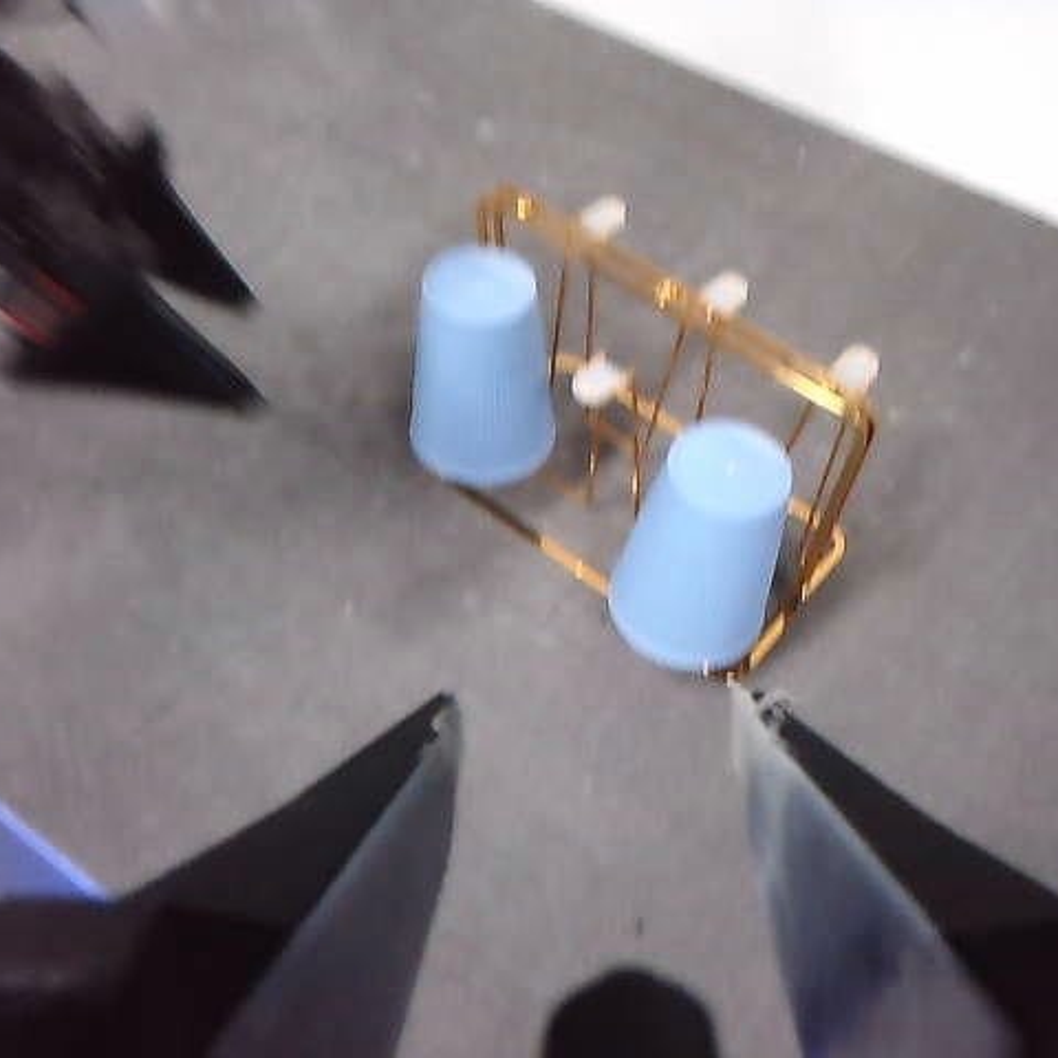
| the cup @ [483, 419] long side | 12.8 centimetres. |
| the cup @ [483, 419] width | 6.5 centimetres. |
